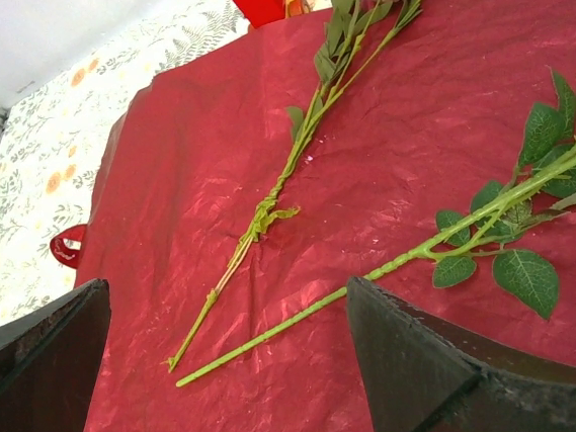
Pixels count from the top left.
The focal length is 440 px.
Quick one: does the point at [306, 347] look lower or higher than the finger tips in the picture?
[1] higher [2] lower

[2]

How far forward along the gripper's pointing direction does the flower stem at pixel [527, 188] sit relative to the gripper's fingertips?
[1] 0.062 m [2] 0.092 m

[2]

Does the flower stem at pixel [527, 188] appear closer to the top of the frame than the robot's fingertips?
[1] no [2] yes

[2]

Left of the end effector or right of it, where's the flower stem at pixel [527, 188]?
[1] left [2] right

[2]

